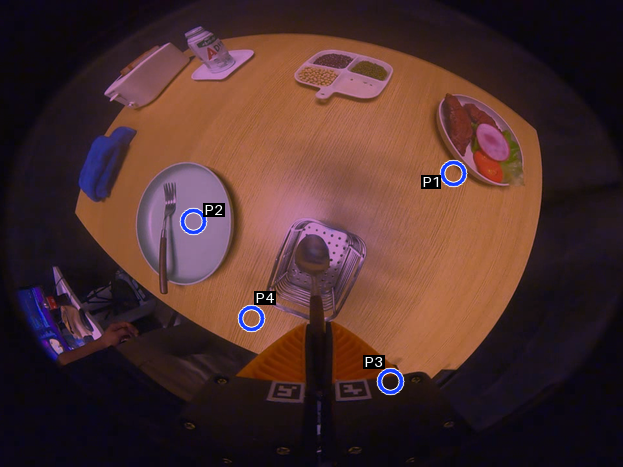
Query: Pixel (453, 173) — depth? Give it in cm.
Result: 26.7 cm
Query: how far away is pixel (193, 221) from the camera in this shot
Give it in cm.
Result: 30.3 cm
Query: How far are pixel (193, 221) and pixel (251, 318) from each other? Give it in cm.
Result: 19.8 cm
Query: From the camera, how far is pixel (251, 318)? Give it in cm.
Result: 30.1 cm
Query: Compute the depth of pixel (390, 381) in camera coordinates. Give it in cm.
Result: 6.1 cm
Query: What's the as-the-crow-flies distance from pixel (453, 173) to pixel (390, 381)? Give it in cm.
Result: 33.1 cm
